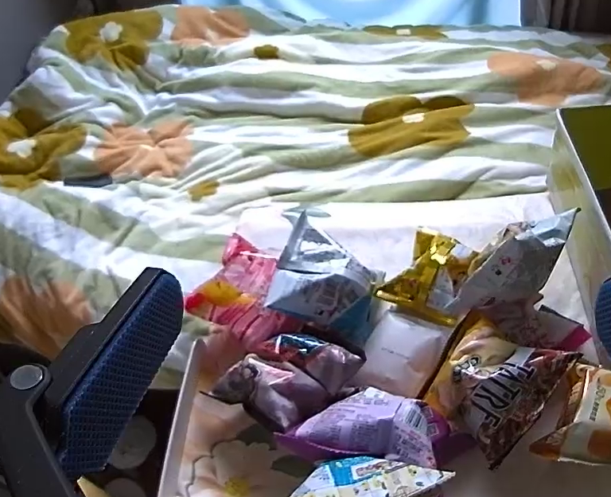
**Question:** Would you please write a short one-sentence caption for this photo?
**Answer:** A robot gripper reaches toward an assortment of colourful packets near a bed.

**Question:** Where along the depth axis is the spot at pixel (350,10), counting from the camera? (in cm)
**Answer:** Approx. 161.6 cm

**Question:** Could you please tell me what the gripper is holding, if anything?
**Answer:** Nothing

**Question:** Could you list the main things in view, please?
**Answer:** Bed, patterned quilt, colourful packets, box, gripper

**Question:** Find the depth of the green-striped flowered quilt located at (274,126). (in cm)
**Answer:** Approx. 110.2 cm

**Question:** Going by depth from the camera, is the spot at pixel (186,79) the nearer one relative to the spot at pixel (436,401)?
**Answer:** No

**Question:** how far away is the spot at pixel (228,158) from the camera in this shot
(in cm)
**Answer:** Approx. 103.3 cm

